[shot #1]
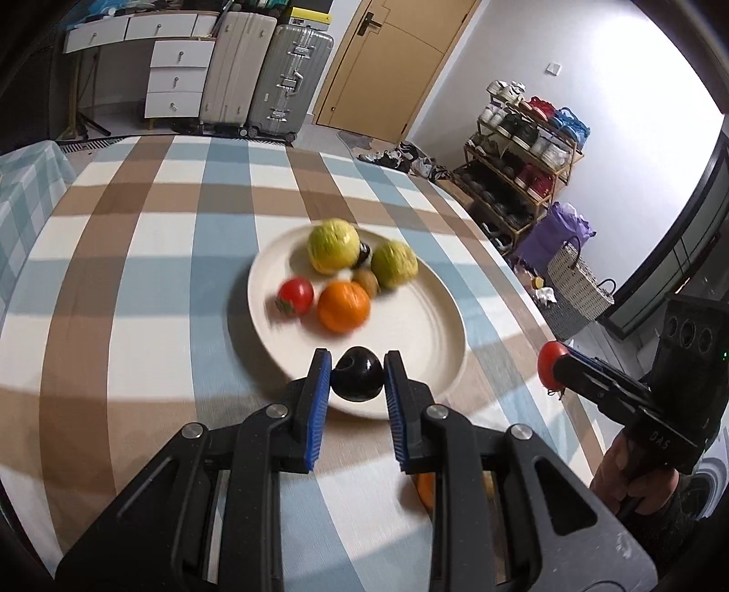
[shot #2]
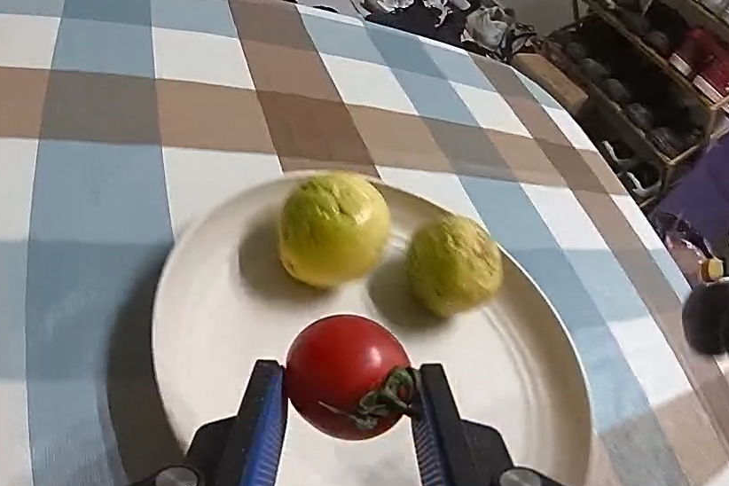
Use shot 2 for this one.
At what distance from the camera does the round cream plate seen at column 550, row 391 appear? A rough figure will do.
~24 cm.
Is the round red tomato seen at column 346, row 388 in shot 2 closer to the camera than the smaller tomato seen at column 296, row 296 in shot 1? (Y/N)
Y.
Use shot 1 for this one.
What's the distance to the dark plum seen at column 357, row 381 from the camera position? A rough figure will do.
~11 cm.
